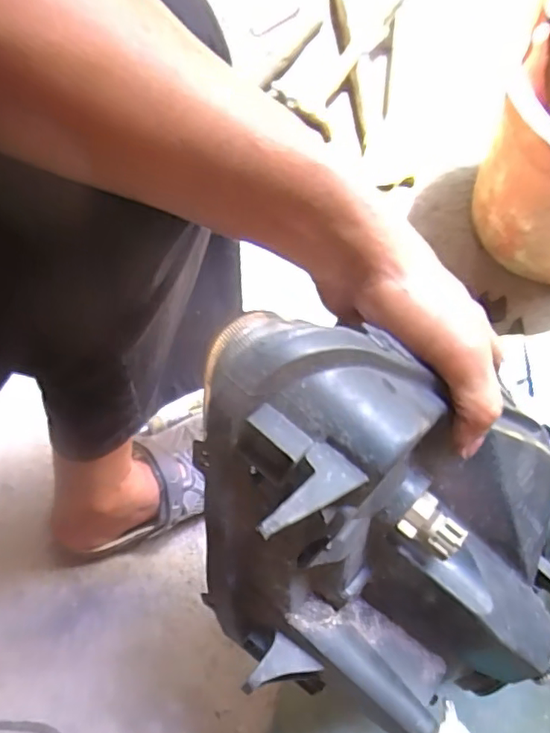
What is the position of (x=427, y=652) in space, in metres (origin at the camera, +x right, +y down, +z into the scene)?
(0.103, 0.193, 0.350)

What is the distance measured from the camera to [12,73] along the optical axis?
0.733ft

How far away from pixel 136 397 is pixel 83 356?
0.055 meters

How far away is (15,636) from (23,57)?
558mm

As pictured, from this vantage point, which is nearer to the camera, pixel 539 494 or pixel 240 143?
pixel 240 143

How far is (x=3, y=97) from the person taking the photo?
0.232 metres

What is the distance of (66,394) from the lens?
41.9 cm

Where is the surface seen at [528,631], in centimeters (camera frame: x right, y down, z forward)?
(15.7, 16.5, 32.3)

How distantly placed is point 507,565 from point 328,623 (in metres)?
0.119

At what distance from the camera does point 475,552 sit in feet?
1.087

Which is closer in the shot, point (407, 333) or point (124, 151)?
point (124, 151)

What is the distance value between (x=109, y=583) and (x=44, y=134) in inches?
19.24

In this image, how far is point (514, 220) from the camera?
70.5cm

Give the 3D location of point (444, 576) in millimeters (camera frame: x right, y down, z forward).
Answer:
(101, 127, 321)

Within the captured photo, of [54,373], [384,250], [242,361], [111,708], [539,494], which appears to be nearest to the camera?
[242,361]

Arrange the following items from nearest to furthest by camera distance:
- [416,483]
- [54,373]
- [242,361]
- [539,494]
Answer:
[242,361] → [416,483] → [539,494] → [54,373]

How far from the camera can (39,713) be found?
1.755ft

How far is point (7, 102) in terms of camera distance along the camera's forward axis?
233 millimetres

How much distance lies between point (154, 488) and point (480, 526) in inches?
13.25

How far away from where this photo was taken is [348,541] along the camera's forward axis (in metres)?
0.300

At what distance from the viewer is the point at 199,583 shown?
59.7cm

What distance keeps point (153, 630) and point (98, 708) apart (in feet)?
0.311
